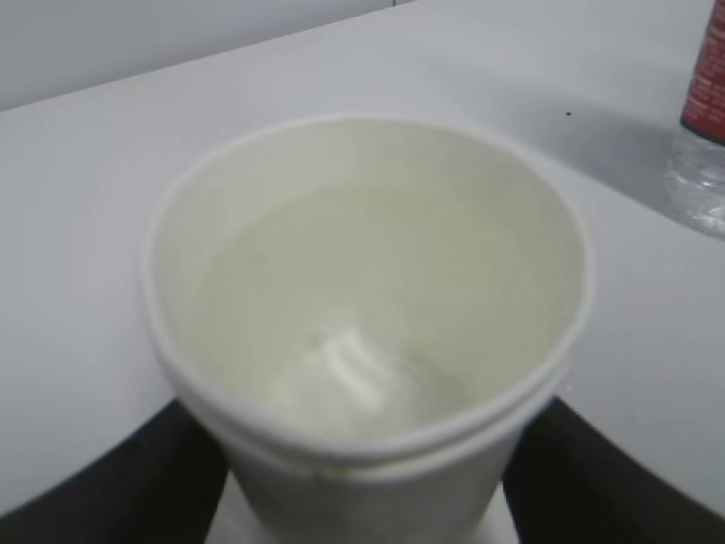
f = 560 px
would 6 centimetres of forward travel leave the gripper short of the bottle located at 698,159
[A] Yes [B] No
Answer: A
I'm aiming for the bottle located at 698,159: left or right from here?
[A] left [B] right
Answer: B
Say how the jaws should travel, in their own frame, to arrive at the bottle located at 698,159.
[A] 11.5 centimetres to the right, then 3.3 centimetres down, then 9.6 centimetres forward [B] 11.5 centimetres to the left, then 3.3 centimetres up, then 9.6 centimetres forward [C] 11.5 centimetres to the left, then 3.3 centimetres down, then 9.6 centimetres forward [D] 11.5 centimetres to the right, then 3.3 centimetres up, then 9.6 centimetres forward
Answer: D
